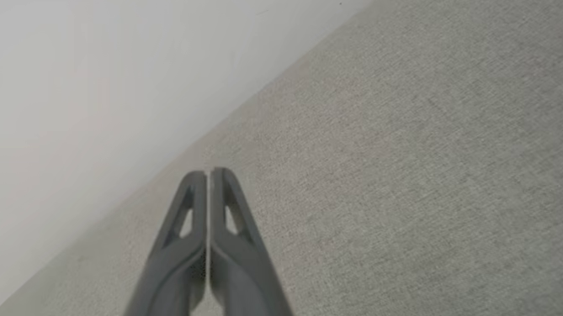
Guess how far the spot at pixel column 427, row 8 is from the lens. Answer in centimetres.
33.0 cm.
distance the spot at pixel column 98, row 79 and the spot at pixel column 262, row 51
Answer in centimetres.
20.8 cm or so.
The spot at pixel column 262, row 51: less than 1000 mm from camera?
Yes.
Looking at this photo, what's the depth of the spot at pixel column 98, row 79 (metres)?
0.480 m, roughly.
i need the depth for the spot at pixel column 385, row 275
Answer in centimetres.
22.2 cm, roughly.
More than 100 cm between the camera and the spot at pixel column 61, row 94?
No.
